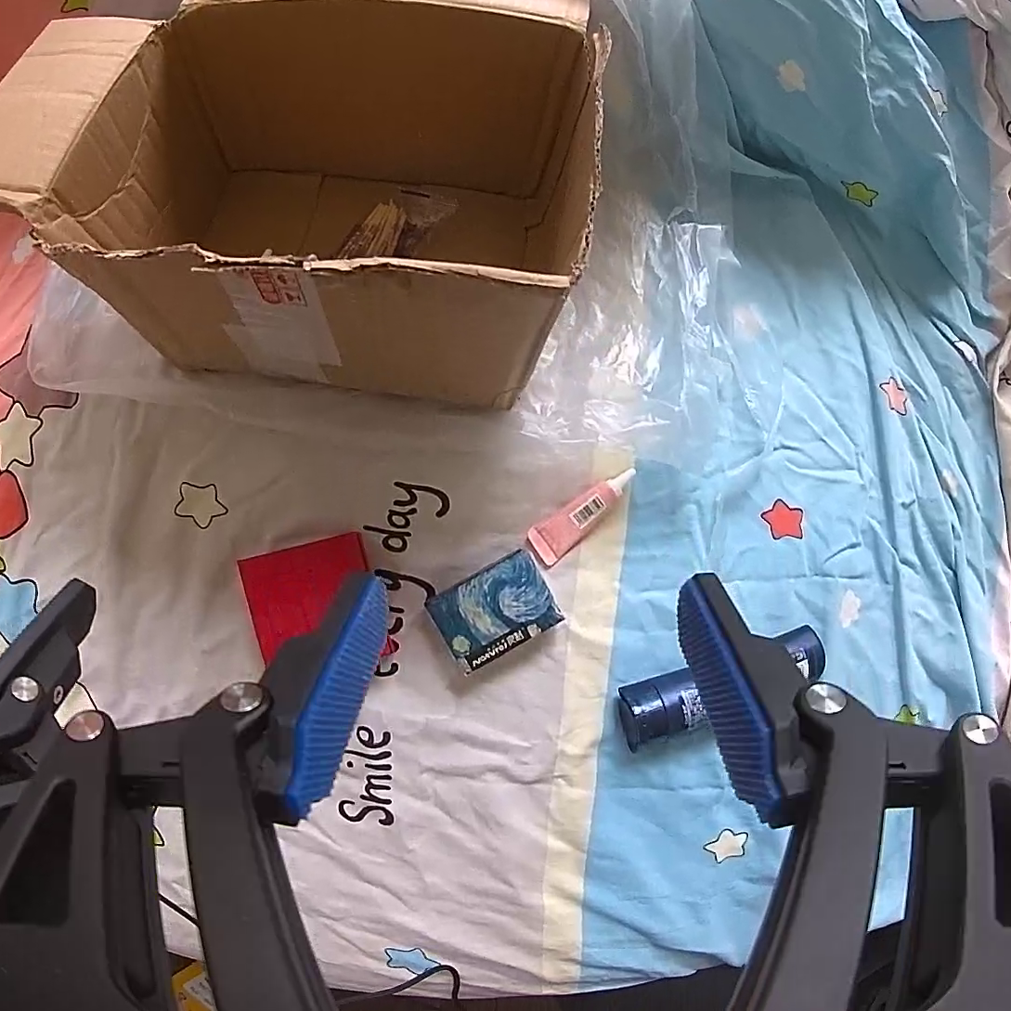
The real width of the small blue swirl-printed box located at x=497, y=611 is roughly six centimetres.
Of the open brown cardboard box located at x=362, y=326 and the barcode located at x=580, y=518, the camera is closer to the open brown cardboard box.
